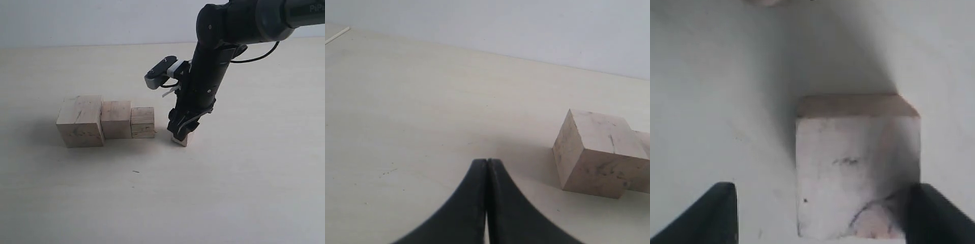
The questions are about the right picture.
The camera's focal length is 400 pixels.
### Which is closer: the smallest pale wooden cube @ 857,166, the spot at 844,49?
The smallest pale wooden cube @ 857,166 is closer to the camera.

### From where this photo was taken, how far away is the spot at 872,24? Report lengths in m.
Approximately 0.15 m.

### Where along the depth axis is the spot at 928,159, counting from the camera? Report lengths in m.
0.16 m from the camera.

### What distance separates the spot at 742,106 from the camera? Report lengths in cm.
I'd estimate 16 cm.

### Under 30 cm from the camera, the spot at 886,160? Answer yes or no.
Yes.

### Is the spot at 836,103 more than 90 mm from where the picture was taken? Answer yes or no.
Yes.

